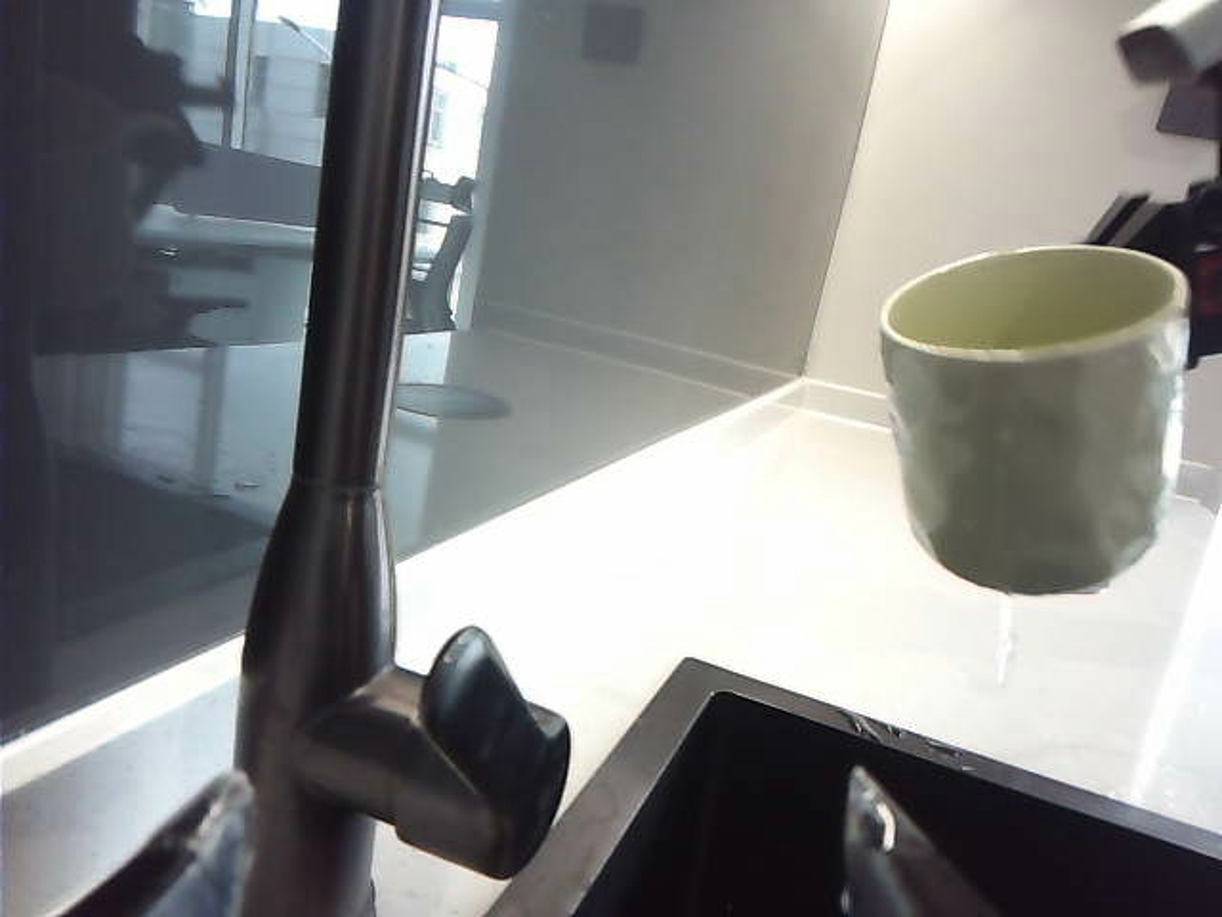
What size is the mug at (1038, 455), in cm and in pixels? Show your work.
Actual size: about 12.2 cm
Endpoints: (1033, 248), (1043, 595)
Size in the image = sqrt((1043 - 1033)^2 + (595 - 248)^2) = 347 px
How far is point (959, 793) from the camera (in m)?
0.42
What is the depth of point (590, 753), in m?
0.37
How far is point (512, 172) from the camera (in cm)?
44.8
